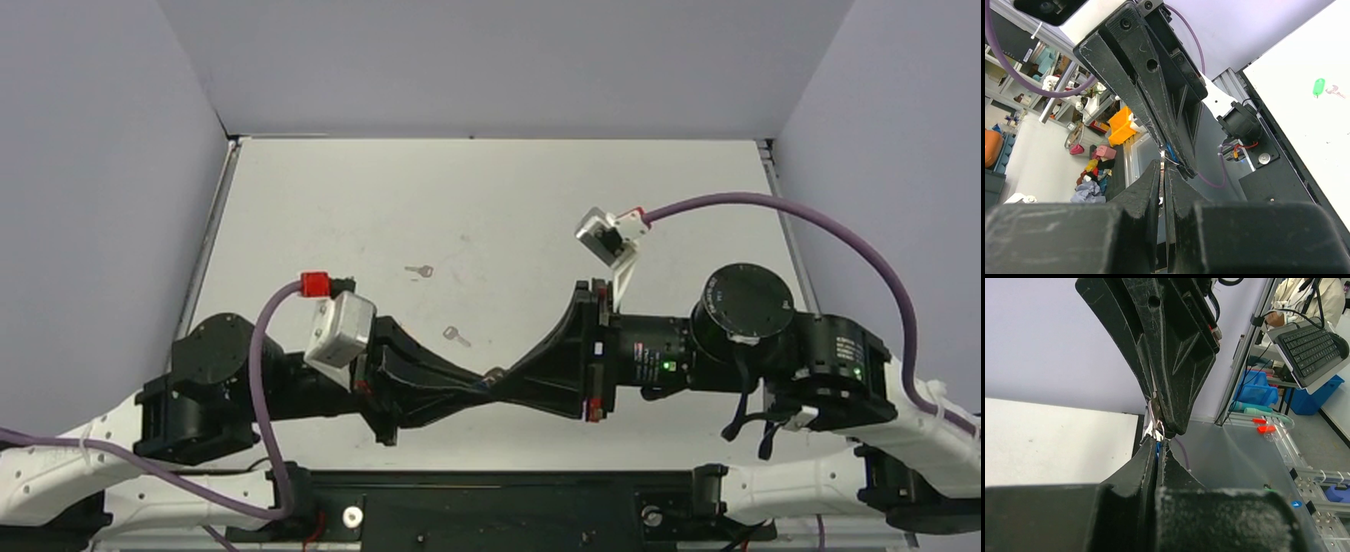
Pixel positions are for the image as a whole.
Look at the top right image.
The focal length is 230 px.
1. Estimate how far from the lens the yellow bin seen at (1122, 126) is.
1.041 meters.
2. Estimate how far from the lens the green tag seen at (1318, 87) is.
0.561 meters.
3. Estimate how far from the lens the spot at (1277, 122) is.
0.600 meters.
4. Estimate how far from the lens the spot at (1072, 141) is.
2.688 meters.
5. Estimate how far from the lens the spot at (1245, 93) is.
0.715 meters.
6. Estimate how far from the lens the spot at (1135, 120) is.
0.931 meters.
